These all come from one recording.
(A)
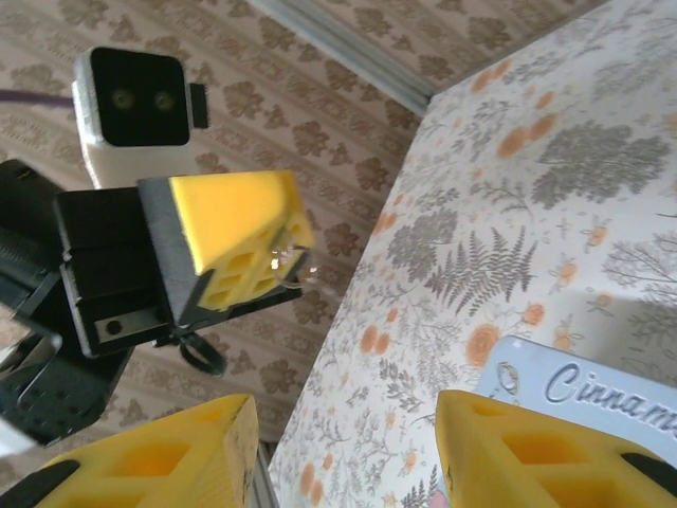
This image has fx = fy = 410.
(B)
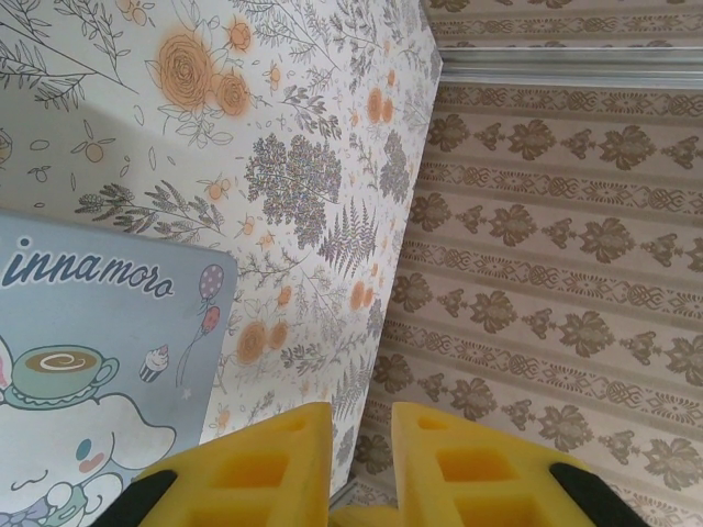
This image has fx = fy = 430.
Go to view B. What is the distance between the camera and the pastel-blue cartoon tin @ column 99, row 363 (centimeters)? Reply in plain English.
About 15.8 cm from the camera.
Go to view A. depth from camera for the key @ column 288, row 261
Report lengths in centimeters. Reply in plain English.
Looks like 16.0 cm.
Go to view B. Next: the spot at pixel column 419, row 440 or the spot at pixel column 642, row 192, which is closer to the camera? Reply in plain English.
The spot at pixel column 419, row 440, it seems.
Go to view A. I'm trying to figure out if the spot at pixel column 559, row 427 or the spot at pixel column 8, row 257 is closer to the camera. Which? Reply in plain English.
The spot at pixel column 559, row 427 is closer.
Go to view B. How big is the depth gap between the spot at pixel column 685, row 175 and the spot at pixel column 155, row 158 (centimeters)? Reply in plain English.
About 34.7 cm.
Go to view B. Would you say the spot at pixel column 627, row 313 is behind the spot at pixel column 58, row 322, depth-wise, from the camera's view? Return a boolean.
true
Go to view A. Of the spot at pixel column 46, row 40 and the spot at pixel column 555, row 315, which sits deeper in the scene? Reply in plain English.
The spot at pixel column 46, row 40 is more distant.
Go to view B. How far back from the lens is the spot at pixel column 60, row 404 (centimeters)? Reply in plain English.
Roughly 14.8 cm.
